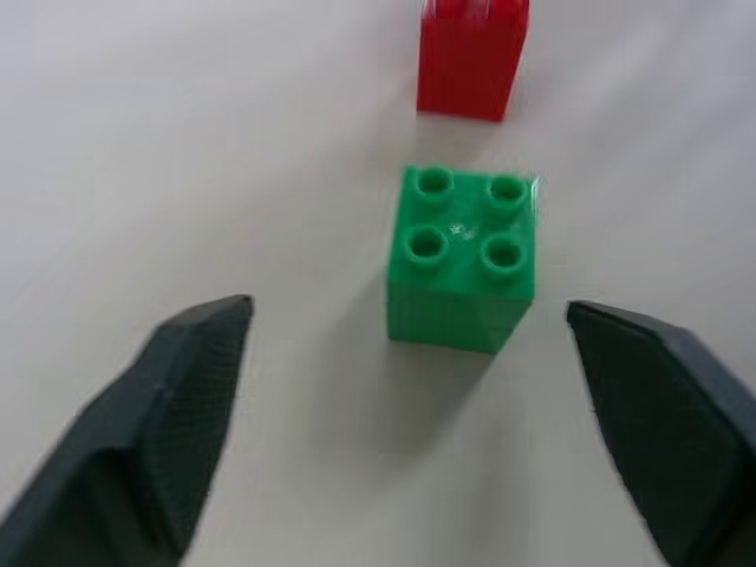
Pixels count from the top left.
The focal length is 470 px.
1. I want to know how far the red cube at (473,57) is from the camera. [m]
~0.155 m
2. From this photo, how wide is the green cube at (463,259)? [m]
~0.032 m
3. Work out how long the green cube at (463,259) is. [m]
~0.047 m
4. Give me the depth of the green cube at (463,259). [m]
~0.106 m
